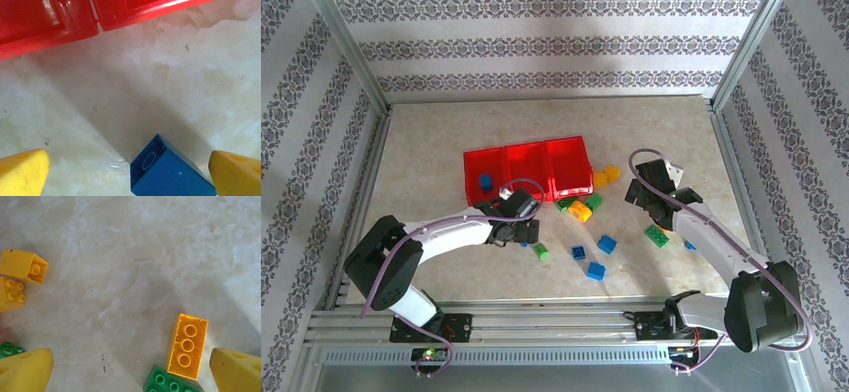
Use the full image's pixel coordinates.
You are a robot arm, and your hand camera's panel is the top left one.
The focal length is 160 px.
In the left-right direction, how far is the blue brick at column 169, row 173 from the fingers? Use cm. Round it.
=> For the blue brick at column 169, row 173: 2 cm right.
